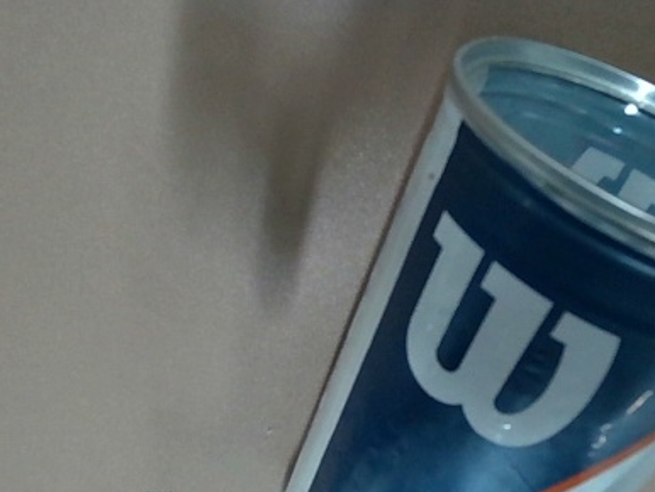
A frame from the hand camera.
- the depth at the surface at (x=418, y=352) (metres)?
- The camera is separated from the surface at (x=418, y=352) by 0.114 meters.
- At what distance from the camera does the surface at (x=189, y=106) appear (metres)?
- The surface at (x=189, y=106) lies at roughly 0.167 meters from the camera.
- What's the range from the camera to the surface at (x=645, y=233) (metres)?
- Measured from the camera, the surface at (x=645, y=233) is 0.085 meters away.
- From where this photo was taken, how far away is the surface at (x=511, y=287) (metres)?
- The camera sees the surface at (x=511, y=287) at a depth of 0.098 meters.
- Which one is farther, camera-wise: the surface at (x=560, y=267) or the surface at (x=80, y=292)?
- Looking at the surface at (x=560, y=267) and the surface at (x=80, y=292), the one further back is the surface at (x=80, y=292).
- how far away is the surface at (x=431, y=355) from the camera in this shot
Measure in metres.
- The distance between the lens and the surface at (x=431, y=355) is 0.112 meters.
